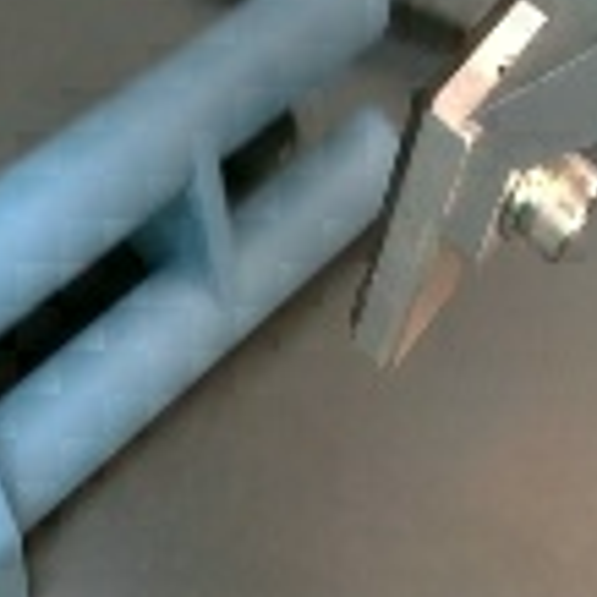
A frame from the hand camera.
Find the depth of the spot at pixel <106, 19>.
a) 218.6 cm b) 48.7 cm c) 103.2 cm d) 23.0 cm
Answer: d
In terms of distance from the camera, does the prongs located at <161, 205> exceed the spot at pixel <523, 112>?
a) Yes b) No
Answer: a
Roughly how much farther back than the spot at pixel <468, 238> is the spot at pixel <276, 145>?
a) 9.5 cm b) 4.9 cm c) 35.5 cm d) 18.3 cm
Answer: a
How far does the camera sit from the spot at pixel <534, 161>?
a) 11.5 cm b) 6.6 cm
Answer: a
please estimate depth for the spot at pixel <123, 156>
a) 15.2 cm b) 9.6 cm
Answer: a
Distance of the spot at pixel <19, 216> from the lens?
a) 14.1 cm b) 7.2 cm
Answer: a
